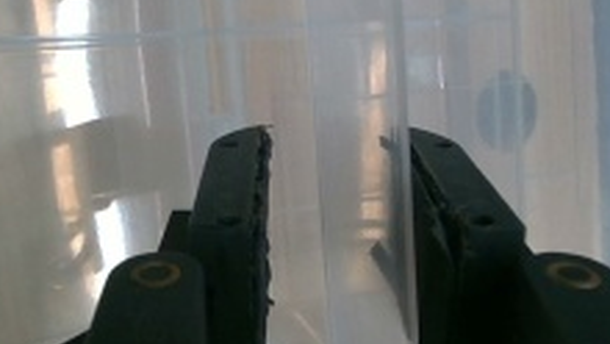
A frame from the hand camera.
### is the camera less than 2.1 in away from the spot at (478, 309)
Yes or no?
no

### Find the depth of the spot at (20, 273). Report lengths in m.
0.237 m

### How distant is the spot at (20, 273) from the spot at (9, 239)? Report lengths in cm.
1.4 cm

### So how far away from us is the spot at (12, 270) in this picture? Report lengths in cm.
23.6 cm

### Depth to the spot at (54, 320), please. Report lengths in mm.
245 mm

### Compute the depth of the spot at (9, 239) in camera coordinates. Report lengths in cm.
23.4 cm

